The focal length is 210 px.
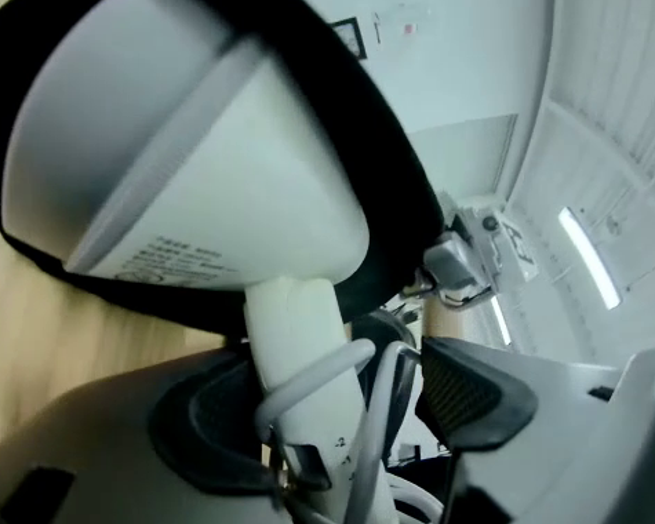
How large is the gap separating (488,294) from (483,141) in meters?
2.94

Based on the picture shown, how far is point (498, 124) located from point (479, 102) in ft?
1.82

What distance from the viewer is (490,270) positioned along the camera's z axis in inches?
6.50

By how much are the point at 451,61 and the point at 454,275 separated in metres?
2.24

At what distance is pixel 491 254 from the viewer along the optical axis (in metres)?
0.17

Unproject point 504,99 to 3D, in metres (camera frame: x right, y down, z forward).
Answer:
(1.831, -1.701, 1.345)

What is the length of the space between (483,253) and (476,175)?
129.94 inches

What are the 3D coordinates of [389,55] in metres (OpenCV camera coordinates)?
(0.466, -1.690, 1.187)

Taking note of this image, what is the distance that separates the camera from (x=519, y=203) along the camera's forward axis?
2458 mm

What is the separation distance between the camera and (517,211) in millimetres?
2462

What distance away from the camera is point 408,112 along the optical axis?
1640 millimetres

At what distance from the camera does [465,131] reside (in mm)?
1836

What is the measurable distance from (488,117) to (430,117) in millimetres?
809

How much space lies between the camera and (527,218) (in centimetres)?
234.6

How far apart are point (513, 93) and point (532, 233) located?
2.05m

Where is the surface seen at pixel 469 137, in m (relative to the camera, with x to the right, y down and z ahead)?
(1.692, -1.500, 1.899)

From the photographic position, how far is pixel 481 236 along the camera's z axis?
171 millimetres

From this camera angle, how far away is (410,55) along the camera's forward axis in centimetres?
116.3
